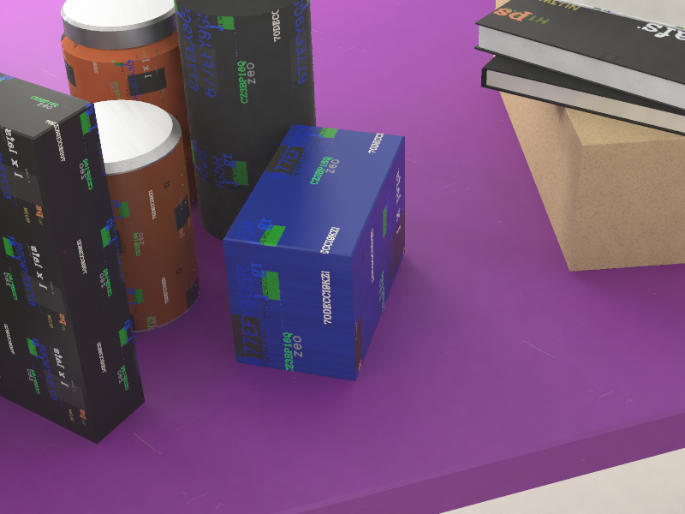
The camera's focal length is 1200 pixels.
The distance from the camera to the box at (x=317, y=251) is 580mm.
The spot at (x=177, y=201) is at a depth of 630mm.
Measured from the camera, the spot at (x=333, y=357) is 617mm away.
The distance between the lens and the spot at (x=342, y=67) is 914mm.
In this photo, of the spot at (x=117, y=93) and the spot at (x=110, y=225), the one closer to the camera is the spot at (x=110, y=225).
